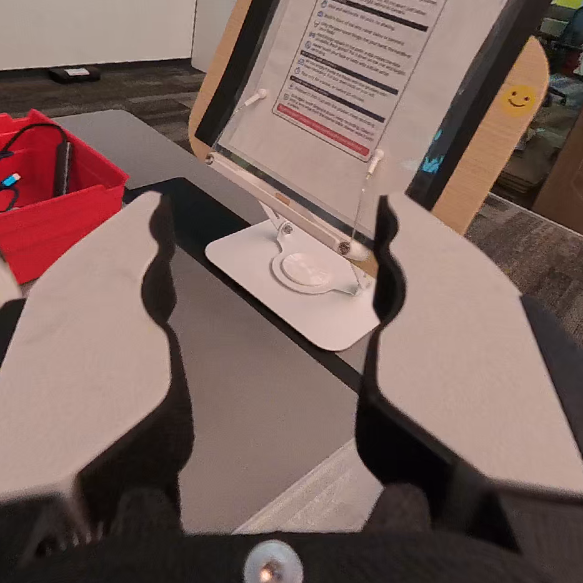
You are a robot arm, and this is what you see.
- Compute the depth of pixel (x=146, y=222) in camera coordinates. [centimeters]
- about 11.0 cm
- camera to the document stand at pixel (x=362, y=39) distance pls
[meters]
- about 0.438 m
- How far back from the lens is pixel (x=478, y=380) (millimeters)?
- about 78 mm
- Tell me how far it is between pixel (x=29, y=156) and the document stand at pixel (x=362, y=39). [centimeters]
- about 46.6 cm
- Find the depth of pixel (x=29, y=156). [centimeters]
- about 64.3 cm
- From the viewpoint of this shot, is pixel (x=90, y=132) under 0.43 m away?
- no
